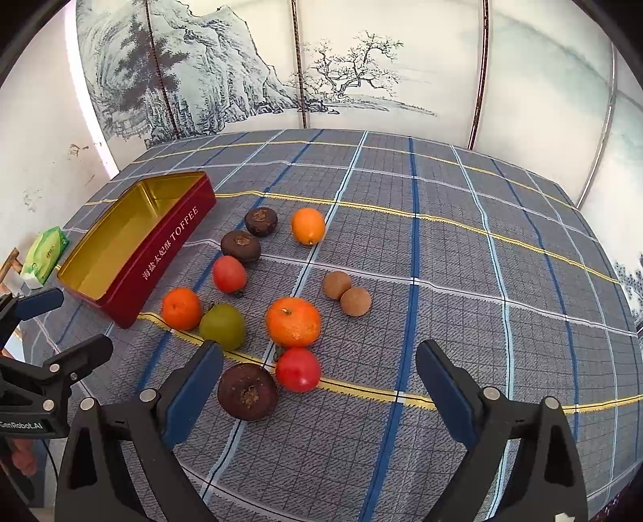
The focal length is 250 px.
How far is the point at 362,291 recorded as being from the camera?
0.648 feet

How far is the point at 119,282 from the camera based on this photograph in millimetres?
187

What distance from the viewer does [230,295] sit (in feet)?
0.74

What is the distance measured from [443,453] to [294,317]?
5.97 inches

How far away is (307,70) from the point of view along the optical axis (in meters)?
0.51

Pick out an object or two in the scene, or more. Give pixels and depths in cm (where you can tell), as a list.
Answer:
- empty red tin [168, 257]: 25.9 cm
- green tissue pack [44, 252]
- green tomato [222, 326]: 17.2 cm

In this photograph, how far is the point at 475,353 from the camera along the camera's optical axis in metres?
0.17

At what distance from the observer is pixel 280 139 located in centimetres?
49.9

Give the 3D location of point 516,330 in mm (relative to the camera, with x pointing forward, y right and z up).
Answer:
(179, 191, -56)

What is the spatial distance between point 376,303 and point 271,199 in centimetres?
20.8

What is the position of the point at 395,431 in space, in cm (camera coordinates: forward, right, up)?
(14.1, 5.3, -11.1)

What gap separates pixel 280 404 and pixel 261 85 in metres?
0.78

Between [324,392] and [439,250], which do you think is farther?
[439,250]

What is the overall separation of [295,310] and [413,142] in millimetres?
485

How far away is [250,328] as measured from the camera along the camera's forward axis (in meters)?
0.20

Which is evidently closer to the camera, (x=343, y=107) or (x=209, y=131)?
(x=343, y=107)

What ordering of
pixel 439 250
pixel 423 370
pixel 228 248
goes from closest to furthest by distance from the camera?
1. pixel 423 370
2. pixel 228 248
3. pixel 439 250

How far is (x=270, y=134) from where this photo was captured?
1.757 feet
